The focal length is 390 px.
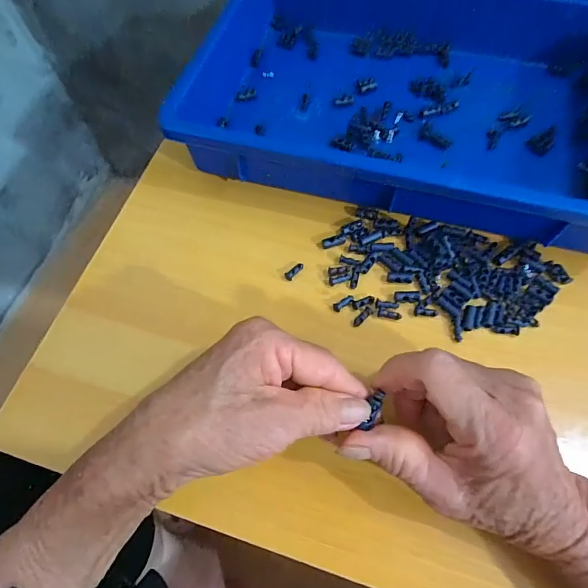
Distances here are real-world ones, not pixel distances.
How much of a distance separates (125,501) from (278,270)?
183 mm

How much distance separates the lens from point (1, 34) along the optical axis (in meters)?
0.655

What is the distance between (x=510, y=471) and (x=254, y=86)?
14.80 inches

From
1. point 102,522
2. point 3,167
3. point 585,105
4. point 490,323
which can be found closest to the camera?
point 102,522

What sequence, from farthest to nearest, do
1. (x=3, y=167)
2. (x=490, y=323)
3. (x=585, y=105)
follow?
(x=3, y=167)
(x=585, y=105)
(x=490, y=323)

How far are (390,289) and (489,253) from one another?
8.2 centimetres

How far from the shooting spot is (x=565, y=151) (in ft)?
1.112

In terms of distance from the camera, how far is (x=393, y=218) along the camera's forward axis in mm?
316

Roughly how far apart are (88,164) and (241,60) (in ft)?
2.237

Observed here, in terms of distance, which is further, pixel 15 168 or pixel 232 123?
pixel 15 168

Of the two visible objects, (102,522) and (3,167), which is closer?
(102,522)

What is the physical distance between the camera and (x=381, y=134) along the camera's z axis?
0.354m

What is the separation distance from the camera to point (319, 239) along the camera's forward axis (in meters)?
0.319

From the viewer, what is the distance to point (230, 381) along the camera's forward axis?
0.183 m

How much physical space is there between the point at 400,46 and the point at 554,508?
16.26 inches

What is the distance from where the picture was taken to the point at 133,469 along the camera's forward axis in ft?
0.550

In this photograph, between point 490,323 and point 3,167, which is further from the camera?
point 3,167

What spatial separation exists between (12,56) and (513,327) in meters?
0.872

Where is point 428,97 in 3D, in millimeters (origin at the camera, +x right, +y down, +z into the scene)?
(128, -186, 374)

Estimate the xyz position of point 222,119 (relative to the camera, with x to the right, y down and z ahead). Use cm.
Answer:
(-6.6, -15.9, 36.0)

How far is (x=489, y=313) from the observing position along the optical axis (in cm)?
28.2

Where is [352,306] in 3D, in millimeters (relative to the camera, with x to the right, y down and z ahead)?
(43, 9, 292)

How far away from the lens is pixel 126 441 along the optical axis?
0.173 metres
